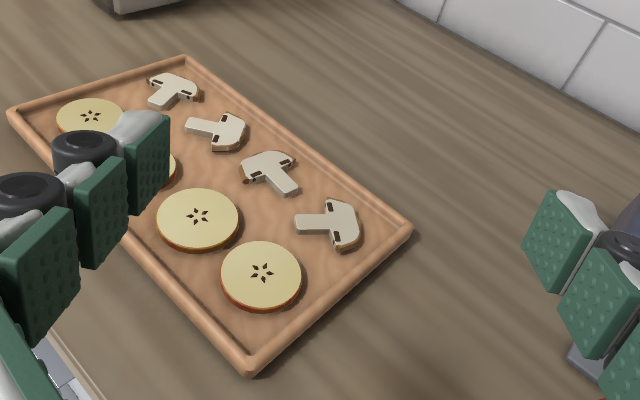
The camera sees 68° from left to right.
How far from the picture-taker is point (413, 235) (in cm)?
39.4

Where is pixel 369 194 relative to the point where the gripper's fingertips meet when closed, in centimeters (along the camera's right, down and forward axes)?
(3.1, 0.1, 24.6)

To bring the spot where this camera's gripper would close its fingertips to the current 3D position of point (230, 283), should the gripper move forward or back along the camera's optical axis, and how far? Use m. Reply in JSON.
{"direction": "forward", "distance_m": 0.163}

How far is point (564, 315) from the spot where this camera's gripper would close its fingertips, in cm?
6.9

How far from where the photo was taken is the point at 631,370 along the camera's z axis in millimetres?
99

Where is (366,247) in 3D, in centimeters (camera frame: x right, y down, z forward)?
(3.6, 3.7, 36.5)

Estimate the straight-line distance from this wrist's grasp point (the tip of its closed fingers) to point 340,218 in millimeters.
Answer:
223

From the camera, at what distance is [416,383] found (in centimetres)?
30.5

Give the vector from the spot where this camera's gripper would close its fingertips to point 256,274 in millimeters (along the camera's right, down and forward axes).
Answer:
(-54, 56, 170)

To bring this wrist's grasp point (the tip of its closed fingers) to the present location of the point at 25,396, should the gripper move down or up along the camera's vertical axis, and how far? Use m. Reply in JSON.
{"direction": "down", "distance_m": 0.030}

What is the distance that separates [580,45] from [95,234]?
63.2 cm

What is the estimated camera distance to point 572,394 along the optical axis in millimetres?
321

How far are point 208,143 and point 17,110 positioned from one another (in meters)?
0.154

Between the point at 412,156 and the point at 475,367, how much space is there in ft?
0.706

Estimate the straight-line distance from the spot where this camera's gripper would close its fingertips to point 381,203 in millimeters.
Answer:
244

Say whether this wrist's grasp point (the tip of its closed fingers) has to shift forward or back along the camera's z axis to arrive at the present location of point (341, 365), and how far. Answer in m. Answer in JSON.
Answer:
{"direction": "forward", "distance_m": 0.154}

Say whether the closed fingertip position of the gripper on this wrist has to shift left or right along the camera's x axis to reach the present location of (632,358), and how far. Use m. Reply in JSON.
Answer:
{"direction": "right", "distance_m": 0.056}

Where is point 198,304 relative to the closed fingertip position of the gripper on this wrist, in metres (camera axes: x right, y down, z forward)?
(-0.087, 0.071, 0.148)

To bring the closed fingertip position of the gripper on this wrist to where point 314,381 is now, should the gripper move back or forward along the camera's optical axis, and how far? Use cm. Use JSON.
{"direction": "forward", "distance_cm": 14.4}

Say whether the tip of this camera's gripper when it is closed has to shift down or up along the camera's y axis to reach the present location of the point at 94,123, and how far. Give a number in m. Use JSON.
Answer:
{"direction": "up", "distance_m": 0.058}
